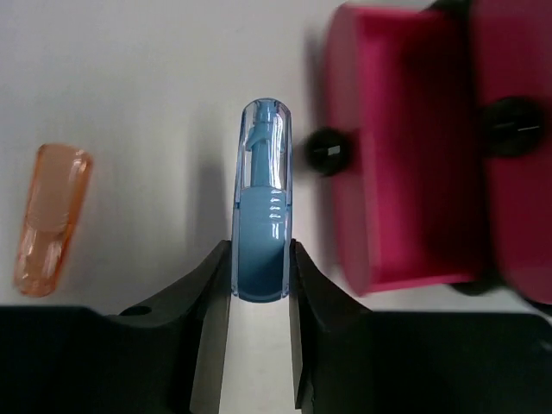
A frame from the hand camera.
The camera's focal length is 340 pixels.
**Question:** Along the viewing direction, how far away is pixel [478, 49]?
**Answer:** 19.2 centimetres

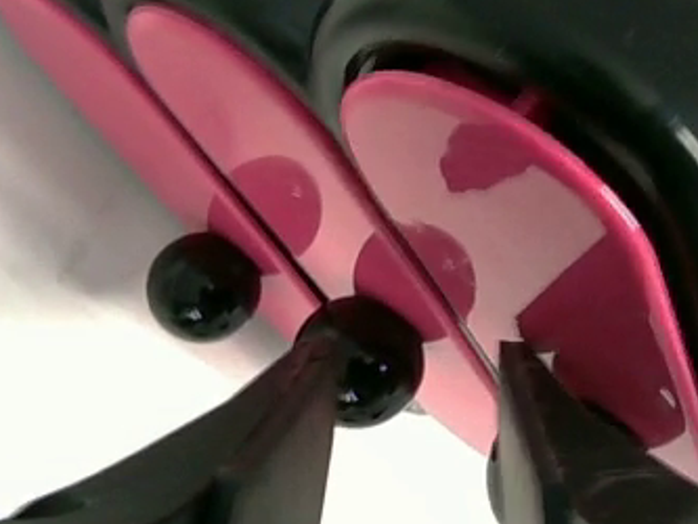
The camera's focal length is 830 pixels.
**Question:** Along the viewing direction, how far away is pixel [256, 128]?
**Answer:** 13.7 centimetres

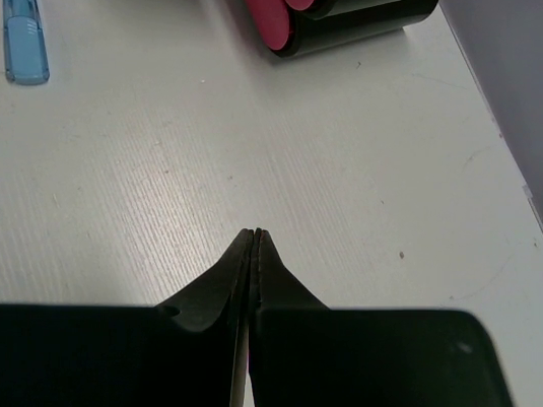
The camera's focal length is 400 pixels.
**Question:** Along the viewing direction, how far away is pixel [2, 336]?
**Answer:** 3.3 centimetres

